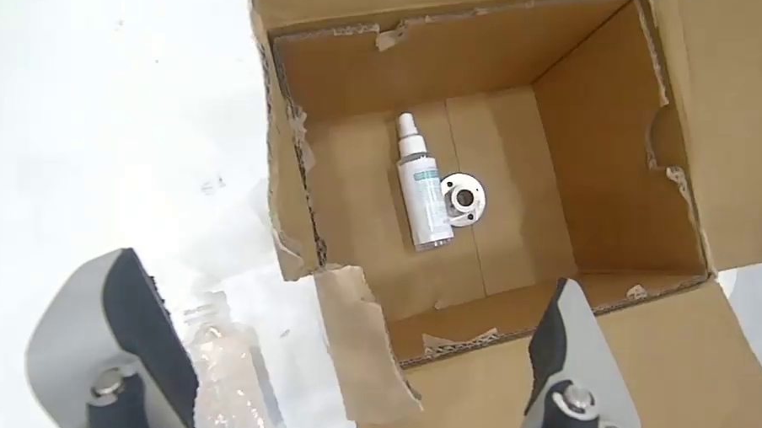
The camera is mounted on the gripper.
> What would a ruler say the white spray bottle at pixel 423,184 is, lengthwise? In mm, please. Digits only.
141
> So how far is the small metal flange at pixel 463,198 from the white spray bottle at pixel 423,184? In mm, please. Digits only.
56
> How wide is the white spray bottle at pixel 423,184 where the fingers would close on it? In mm, please. Digits only.
40
> Depth estimate for the small metal flange at pixel 463,198, please. In mm, please. Digits only.
420
